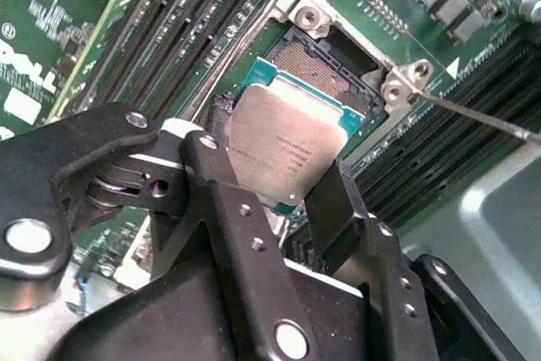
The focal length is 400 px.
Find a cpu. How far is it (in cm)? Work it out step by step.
Position in the image: (288, 143)
Opposite edges: (228, 111), (328, 168)
Size in the image = sqrt((328 - 228)**2 + (168 - 111)**2) = 115 px
Real size ~ 4.4 cm
Distance from the camera = focal length * real size / size in the image = 400 * 4.4 / 115 = 15.3 cm
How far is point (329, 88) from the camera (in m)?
0.160
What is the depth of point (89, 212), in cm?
9.9
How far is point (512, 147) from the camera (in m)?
0.177
